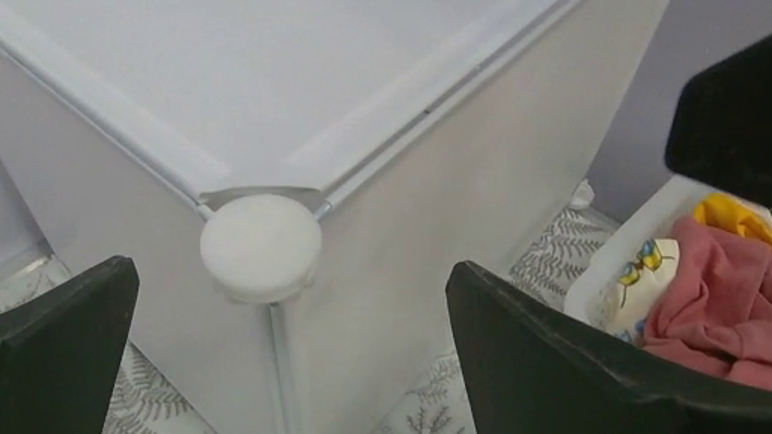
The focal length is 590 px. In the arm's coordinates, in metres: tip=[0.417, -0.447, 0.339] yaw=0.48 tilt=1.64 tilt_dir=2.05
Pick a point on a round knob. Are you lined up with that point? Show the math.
Round knob: pixel (261, 244)
Where the gripper would land if lowered vertically: (286, 299)
Gap right in the picture ≈ -0.007 m
Gap up in the picture ≈ 0.016 m
Picture right, in the arm's axes = (cos(yaw), sin(yaw)) = (cos(0.48), sin(0.48)) = (0.887, 0.462)
Picture up, in the arm's axes = (-sin(yaw), cos(yaw)) = (-0.462, 0.887)
Move = gap right * picture right + gap up * picture up = -0.007 * (0.887, 0.462) + 0.016 * (-0.462, 0.887) = (-0.014, 0.011) m
Goal = tip + move = (0.417, -0.447) + (-0.014, 0.011) = (0.403, -0.436) m
Distance to move = sqrt((-0.014)^2 + 0.011^2) = 0.018 m
Lined up (within 0.02 m)? 0.018 < 0.02, so yes
